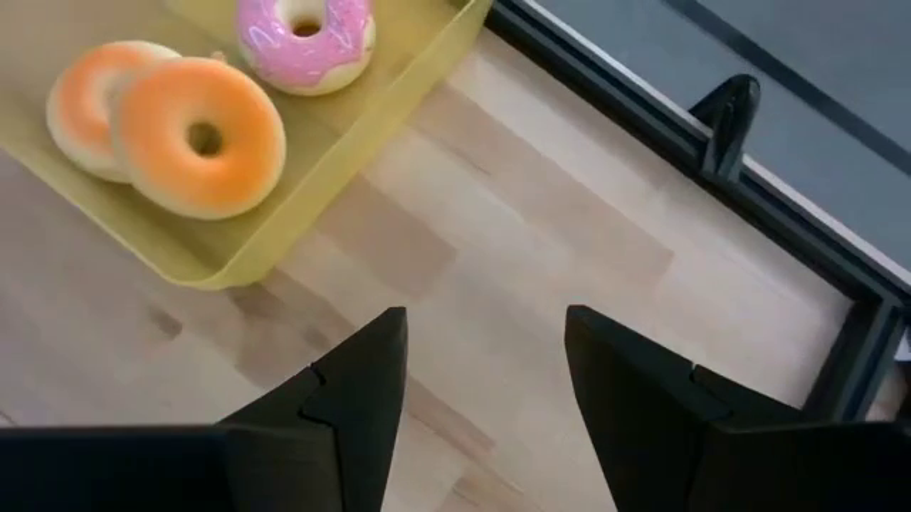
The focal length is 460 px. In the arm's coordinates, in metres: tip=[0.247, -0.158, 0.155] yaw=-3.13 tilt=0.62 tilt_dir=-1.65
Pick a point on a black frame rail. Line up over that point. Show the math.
Black frame rail: pixel (703, 154)
Where the gripper would land: (455, 357)
Offset right in the picture ≈ 0.163 m
Offset up in the picture ≈ 0.131 m
Picture right, in the arm's axes = (cos(yaw), sin(yaw)) = (cos(-3.13), sin(-3.13)) = (-1.000, -0.012)
Picture up, in the arm's axes = (-sin(yaw), cos(yaw)) = (0.012, -1.000)
Move = offset right × picture right + offset up × picture up = 0.163 × (-1.000, -0.012) + 0.131 × (0.012, -1.000) = (-0.161, -0.133) m
Target = tip + move = (0.247, -0.158) + (-0.161, -0.133) = (0.086, -0.291) m
Length of the move = √((-0.161)² + (-0.133)²) = 0.209 m
Lined up before the move (within 0.02 m)? 0.209 ≥ 0.02, so no
